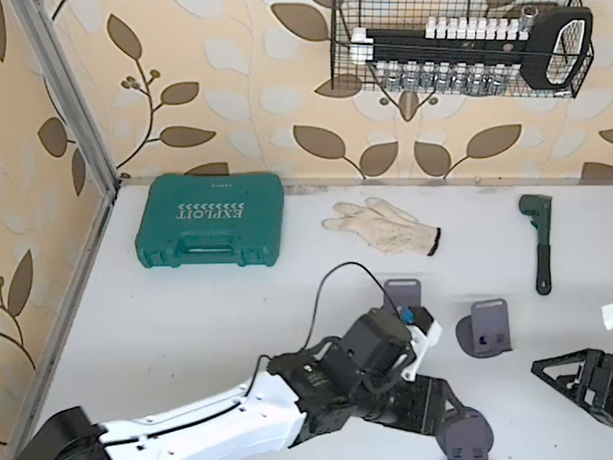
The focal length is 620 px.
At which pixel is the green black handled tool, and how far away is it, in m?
(539, 210), 1.165 m
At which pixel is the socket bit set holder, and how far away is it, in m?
(538, 48), 0.845 m
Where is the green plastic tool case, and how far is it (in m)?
(187, 218), 1.113 m
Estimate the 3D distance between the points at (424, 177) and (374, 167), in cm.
10.2
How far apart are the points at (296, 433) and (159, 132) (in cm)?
78.9
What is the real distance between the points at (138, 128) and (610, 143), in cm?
89.5
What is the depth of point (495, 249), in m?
1.124
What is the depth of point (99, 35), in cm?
102.2
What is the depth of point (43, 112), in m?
1.064
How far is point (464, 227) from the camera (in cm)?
115.2
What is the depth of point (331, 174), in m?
1.251
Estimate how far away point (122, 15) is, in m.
0.993
